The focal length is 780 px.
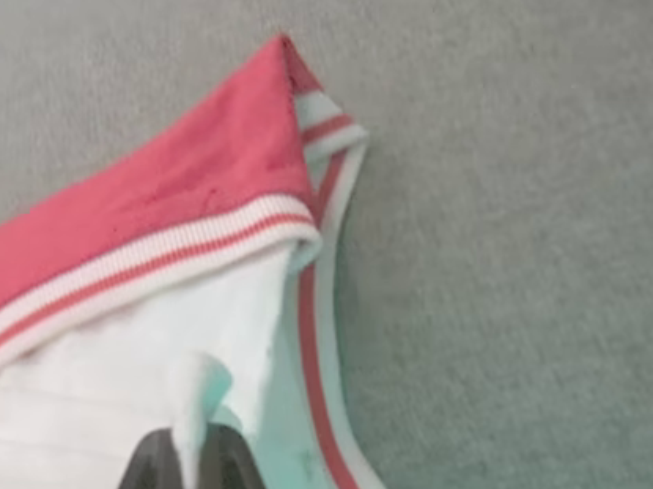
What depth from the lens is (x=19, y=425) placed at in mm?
134

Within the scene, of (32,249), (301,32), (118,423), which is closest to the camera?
(118,423)

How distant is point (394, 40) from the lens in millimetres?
226

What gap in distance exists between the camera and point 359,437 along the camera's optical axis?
0.153 meters

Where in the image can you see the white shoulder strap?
(195, 379)

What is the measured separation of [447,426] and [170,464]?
7.2 centimetres

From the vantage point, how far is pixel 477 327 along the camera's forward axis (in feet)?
0.530

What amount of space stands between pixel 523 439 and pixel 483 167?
2.63 inches

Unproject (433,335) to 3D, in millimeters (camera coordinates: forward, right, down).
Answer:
(163, 21, 19)

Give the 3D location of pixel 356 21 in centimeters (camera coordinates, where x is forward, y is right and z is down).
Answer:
(23.7, 0.7, -6.2)

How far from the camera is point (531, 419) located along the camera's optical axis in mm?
147

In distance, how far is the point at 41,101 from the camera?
26.9cm

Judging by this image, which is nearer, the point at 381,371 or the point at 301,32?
the point at 381,371

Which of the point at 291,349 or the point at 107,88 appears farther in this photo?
the point at 107,88

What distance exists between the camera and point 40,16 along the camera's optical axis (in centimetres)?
32.2

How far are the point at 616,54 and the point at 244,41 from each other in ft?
0.343

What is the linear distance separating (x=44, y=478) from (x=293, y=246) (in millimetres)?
64

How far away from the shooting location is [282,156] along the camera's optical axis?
0.171 meters
